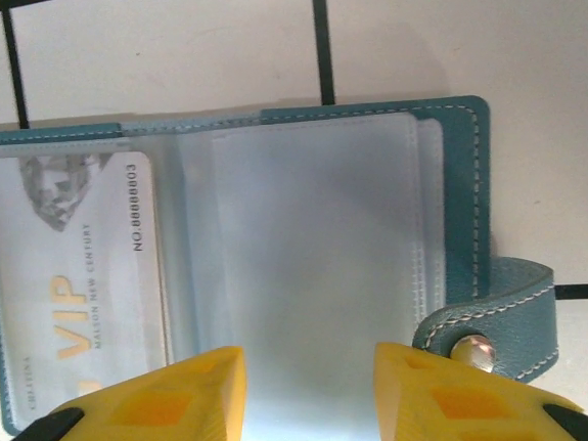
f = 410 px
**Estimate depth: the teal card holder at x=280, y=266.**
about 4.4 inches

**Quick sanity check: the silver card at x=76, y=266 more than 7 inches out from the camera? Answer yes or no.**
no

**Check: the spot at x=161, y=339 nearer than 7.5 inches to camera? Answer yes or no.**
yes

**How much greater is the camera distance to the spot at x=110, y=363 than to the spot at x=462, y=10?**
about 0.9 inches

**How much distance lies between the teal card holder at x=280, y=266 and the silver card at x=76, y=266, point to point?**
about 2.4 inches

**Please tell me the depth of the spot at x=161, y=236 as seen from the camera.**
about 4.6 inches

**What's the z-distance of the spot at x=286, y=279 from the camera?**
about 4.4 inches

